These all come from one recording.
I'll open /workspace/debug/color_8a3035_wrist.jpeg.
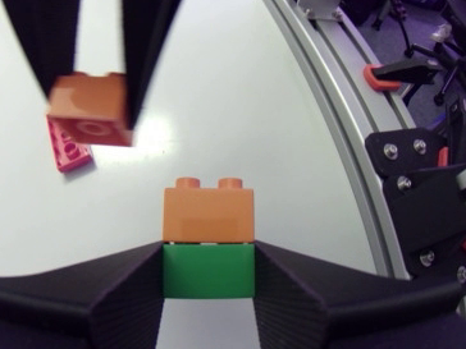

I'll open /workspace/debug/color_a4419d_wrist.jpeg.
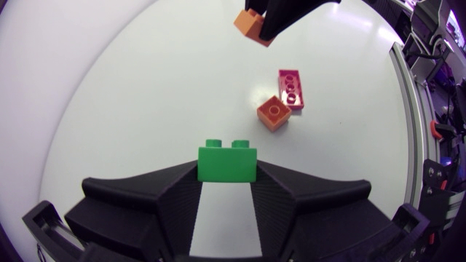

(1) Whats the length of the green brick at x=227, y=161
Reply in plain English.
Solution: The true length of the green brick at x=227, y=161, not its pixel size, is 36 mm.
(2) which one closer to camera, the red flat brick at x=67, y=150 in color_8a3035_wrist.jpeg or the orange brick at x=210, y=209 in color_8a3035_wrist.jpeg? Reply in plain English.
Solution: Of the red flat brick at x=67, y=150 in color_8a3035_wrist.jpeg and the orange brick at x=210, y=209 in color_8a3035_wrist.jpeg, the camera is closer to the orange brick.
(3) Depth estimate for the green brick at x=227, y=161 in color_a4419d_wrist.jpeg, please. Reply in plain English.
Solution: The distance from the camera to the green brick at x=227, y=161 in color_a4419d_wrist.jpeg comes out to 98 mm.
